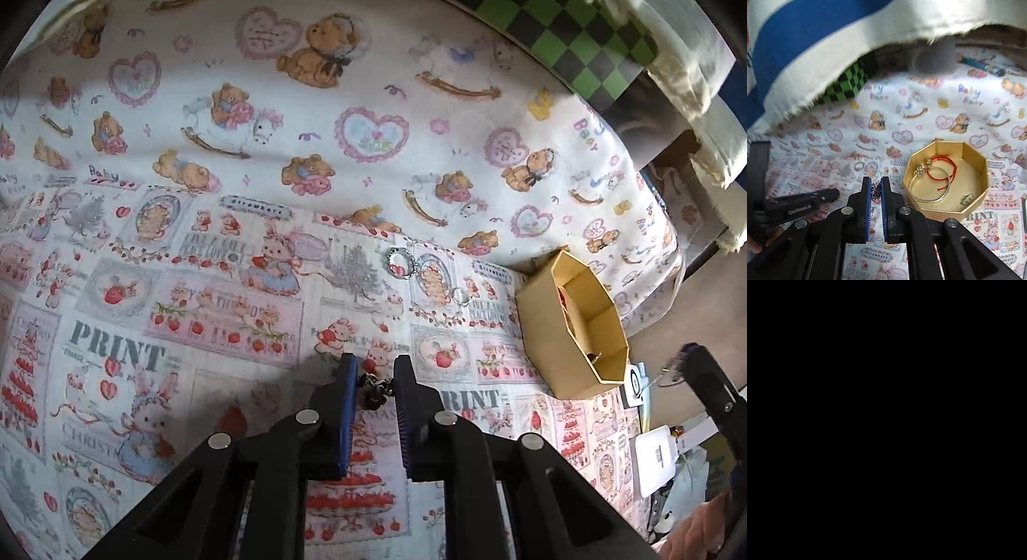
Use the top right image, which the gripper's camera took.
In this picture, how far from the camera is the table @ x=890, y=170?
270 millimetres.
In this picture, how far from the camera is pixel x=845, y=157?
324 millimetres.
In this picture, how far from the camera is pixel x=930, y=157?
257 millimetres.
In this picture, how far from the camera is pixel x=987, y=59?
205 millimetres.
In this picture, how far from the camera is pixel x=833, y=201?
240 millimetres.
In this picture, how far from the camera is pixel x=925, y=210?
161 millimetres.
